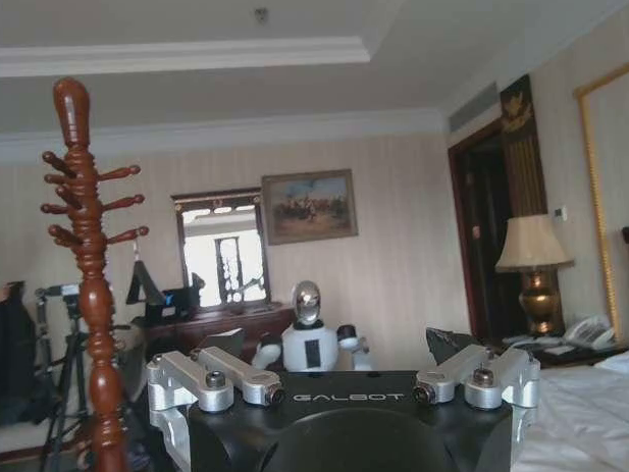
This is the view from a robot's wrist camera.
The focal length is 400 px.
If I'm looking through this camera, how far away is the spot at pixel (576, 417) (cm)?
Depth: 118.4 centimeters.
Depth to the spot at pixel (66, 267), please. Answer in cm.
323.5 centimeters or so.
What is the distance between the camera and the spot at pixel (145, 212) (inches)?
Somewhere near 132.3 inches.
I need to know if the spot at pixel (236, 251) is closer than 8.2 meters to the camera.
Yes
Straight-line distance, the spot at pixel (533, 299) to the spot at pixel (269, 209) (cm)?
Close to 213.6 centimeters.
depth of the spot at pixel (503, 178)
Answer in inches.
That's 138.6 inches.
